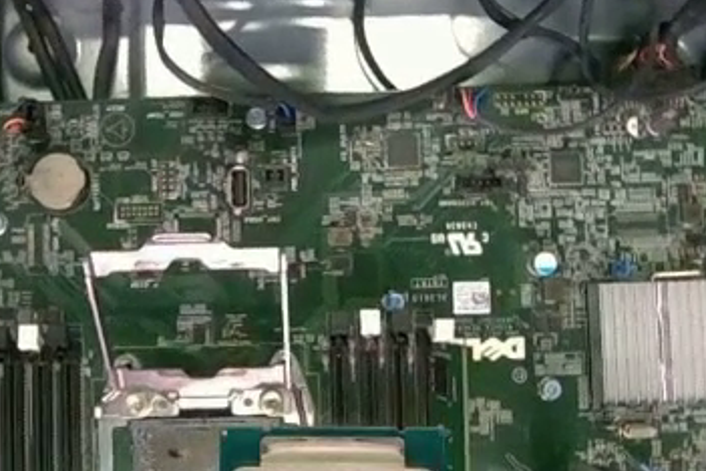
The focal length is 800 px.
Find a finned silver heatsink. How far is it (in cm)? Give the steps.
Pixel: (660, 335)
Opposite edges: (658, 280), (663, 403)
Apparent size = √((663 - 658)² + (403 - 280)²) = 123 px
True size ≈ 4.2 cm
Distance = focal length · true size / apparent size = 800 · 4.2 / 123 = 27.3 cm
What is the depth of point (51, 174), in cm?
28.0
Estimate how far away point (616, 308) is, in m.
0.27
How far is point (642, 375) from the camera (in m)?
0.27
